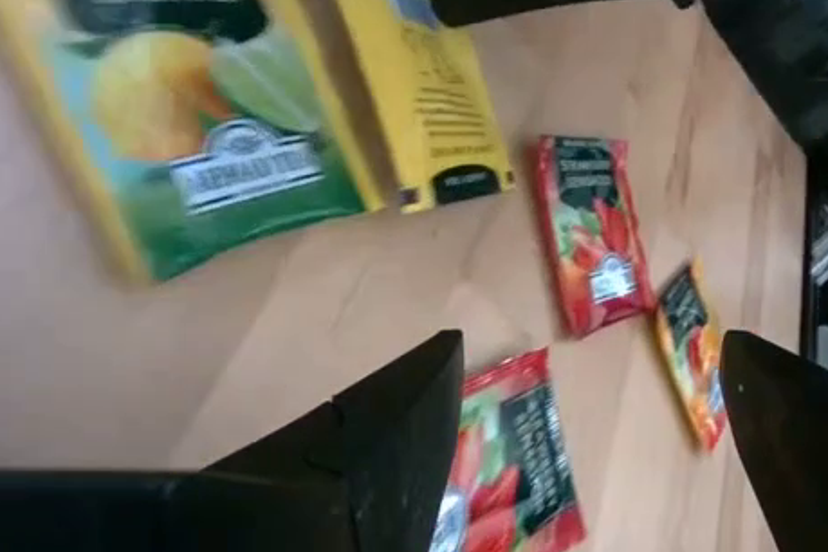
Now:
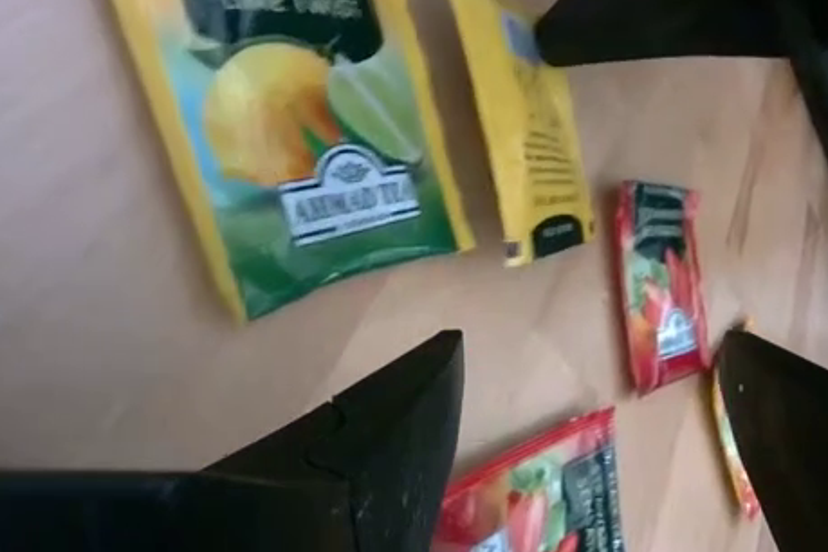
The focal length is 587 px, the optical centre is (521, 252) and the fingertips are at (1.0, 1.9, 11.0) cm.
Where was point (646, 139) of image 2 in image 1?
[568, 95]
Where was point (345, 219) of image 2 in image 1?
[241, 187]
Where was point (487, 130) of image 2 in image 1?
[374, 89]
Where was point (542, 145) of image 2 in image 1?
[438, 100]
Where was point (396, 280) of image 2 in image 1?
[308, 241]
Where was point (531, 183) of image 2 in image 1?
[426, 135]
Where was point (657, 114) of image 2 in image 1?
[577, 69]
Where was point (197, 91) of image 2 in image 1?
[79, 82]
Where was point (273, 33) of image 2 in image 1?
[150, 22]
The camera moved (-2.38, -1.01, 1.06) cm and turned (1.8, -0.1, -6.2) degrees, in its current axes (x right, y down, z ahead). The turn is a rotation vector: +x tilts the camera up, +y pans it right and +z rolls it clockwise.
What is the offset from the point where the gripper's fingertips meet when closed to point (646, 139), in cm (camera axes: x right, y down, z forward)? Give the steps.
Same point in image 1: (568, 95)
Lens distortion: small
Corrected for the turn = (568, 95) rotated by (-1.8, 0.1, 6.2) degrees = (584, 121)
Disparity in x = 584 - 646 = -62 px
Pixels from centre = 584 - 521 = 63 px
Depth = (focal length * move right - pixels from centre * move ahead) / disparity = (587 * (-2.38) - 63 * 1.06) / (-62) = (-1397.06 - 66.78) / (-62) = -1463.84 / (-62) = 23.6 cm
Right of the camera = (x - centre x) * depth / focal length = (646 - 521) * 23.6 / 587 = 5.0 cm
Down from the camera = (y - centre y) * depth / focal length = (139 - 252) * 23.6 / 587 = -4.5 cm
Offset = (right, down, depth) - fingertips = (5.0, -4.5, 23.6) - (1.0, 1.9, 11.0) = (4.0, -6.4, 12.6) cm
Between the fingers? no
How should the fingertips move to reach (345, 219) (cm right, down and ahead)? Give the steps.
Same point in image 1: (241, 187)
Lens distortion: small
Corrected for the turn = (241, 187) rotated by (-1.8, 0.1, 6.2) degrees = (251, 176)
Disparity in x = 251 - 345 = -94 px
Pixels from centre = 251 - 521 = -270 px
Depth = (focal length * move right - pixels from centre * move ahead) / disparity = (587 * (-2.38) - (-270) * 1.06) / (-94) = (-1397.06 - (-286.2)) / (-94) = -1110.86 / (-94) = 11.8 cm
Right of the camera = (x - centre x) * depth / focal length = (345 - 521) * 11.8 / 587 = -3.5 cm
Down from the camera = (y - centre y) * depth / focal length = (219 - 252) * 11.8 / 587 = -0.7 cm
Offset = (right, down, depth) - fingertips = (-3.5, -0.7, 11.8) - (1.0, 1.9, 11.0) = (-4.5, -2.6, 0.8) cm
Between the fingers? no
